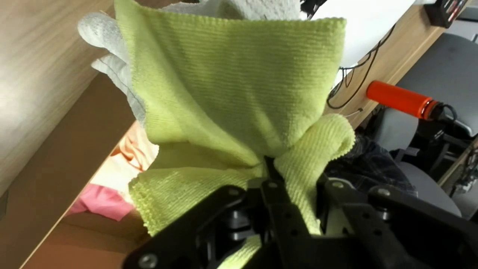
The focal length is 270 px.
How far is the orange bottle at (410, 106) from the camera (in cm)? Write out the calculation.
Physical size ≈ 8.0 cm
Edges: (408, 114), (415, 92)
Apparent size = sqrt((415 - 408)^2 + (114 - 92)^2) = 23 px
Depth = focal length * physical size / apparent size = 270 * 8.0 / 23 = 93.9 cm
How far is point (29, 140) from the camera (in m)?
0.54
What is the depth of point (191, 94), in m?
0.16
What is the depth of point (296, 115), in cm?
14.1
